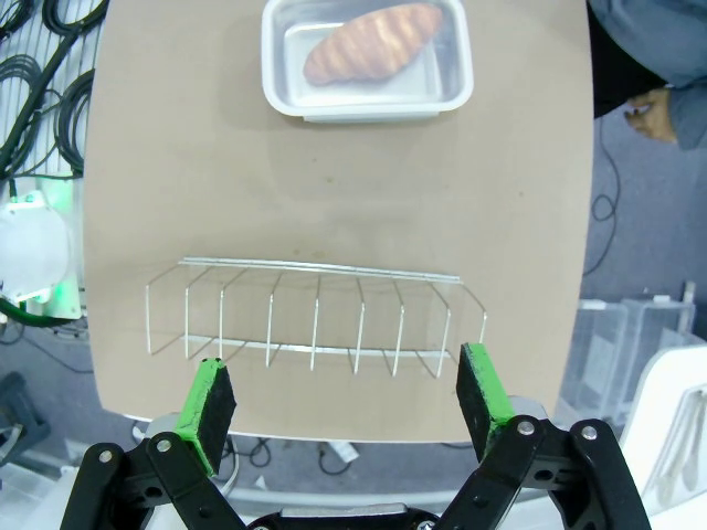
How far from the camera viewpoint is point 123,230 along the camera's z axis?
16.04 inches

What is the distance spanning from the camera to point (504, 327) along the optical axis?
0.432 meters

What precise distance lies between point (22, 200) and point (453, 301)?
2.360 feet

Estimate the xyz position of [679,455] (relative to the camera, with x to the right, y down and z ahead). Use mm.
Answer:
(595, 339, 511)

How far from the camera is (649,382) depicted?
0.480 m

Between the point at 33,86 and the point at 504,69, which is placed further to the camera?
the point at 33,86

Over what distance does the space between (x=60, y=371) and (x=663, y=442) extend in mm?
2158

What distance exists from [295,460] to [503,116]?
151.3cm

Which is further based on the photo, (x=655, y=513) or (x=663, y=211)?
(x=663, y=211)

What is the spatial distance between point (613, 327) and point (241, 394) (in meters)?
1.441

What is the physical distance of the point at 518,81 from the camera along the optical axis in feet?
1.309

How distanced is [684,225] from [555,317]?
1.528 meters

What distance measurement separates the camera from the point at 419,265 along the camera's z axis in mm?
421

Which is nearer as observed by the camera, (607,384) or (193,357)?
(193,357)

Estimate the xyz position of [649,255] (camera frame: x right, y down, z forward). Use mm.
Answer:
(1201, -69, 1354)

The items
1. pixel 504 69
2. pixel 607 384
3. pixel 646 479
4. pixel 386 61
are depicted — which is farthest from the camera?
pixel 607 384

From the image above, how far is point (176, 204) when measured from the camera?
0.406 meters

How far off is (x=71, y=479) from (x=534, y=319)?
2.066m

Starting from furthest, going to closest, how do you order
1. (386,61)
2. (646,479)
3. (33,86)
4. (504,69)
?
(646,479) > (33,86) > (504,69) > (386,61)

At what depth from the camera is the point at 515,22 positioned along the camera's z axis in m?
0.391

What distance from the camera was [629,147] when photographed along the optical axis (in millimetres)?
1297

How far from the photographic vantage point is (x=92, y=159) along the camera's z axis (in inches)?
15.57

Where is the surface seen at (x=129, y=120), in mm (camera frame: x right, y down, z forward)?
(-268, -178, 396)
